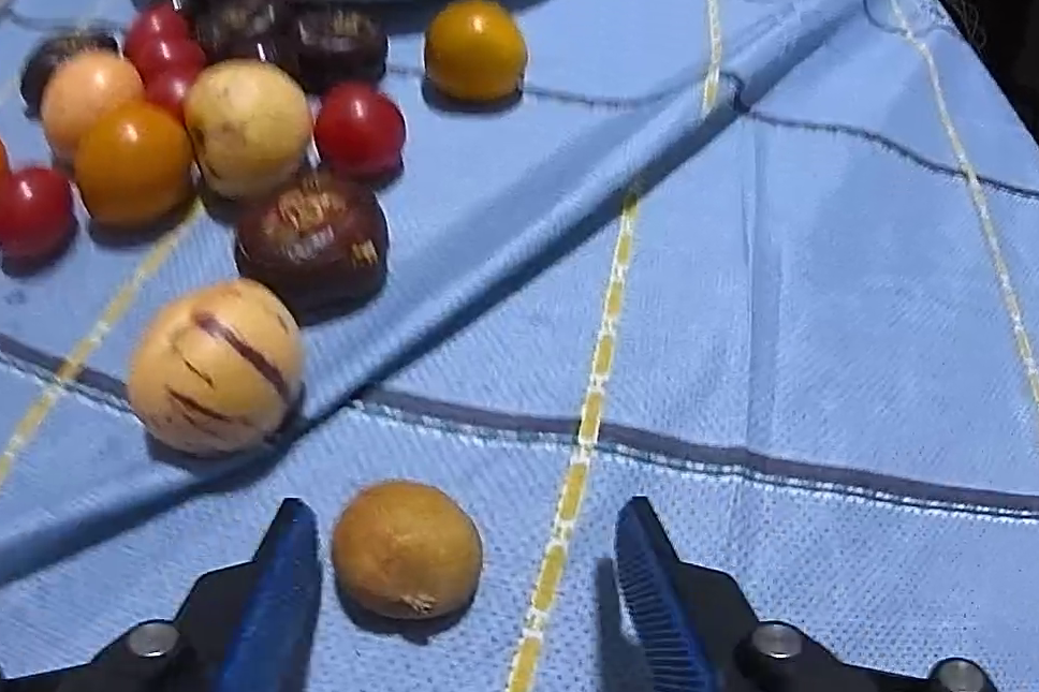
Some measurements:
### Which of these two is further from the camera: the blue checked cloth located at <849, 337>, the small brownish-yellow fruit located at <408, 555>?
The blue checked cloth.

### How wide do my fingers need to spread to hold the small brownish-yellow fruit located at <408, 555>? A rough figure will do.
3 cm.

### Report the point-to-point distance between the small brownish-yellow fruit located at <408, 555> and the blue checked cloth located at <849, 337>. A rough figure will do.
15 cm.

